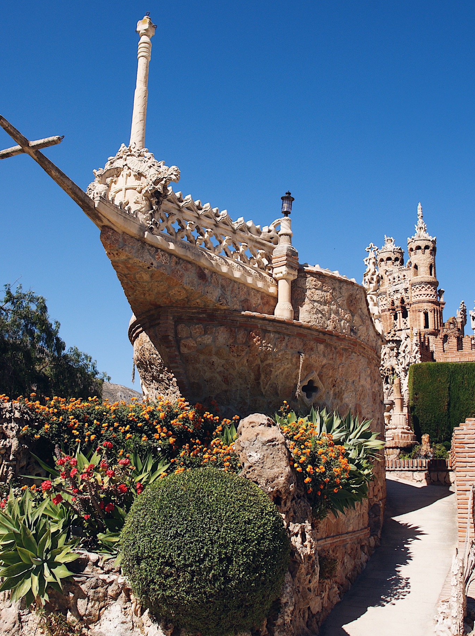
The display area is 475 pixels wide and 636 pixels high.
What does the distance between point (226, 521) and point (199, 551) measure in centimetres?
44

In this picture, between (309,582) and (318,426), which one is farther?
(318,426)

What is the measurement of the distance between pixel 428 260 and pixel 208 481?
156 feet

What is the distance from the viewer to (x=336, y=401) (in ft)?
38.1

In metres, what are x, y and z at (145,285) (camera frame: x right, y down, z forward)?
(-1.48, -0.52, 9.89)

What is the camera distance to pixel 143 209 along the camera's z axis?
964cm

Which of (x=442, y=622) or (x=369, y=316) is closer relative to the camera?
(x=442, y=622)

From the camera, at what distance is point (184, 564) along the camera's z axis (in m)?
6.38

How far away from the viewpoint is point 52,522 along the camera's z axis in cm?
751

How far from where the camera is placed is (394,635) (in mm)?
8162

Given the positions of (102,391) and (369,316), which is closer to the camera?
(369,316)

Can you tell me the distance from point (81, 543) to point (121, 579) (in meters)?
0.86

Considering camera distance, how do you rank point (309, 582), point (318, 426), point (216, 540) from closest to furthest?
point (216, 540) < point (309, 582) < point (318, 426)

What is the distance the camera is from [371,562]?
36.0 ft

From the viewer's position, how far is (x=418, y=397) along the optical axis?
1064 inches

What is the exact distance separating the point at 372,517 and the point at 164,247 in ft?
22.3

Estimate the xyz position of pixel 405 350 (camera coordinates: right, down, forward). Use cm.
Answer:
(942, 183, 3449)

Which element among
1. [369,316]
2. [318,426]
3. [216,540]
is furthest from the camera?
[369,316]

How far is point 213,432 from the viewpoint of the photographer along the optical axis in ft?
31.5

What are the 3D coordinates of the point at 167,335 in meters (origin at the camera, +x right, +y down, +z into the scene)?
(-1.18, 0.29, 10.40)

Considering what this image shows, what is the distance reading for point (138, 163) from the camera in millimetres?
10123

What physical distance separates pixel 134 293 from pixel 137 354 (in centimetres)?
196

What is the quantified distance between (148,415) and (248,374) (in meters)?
2.25
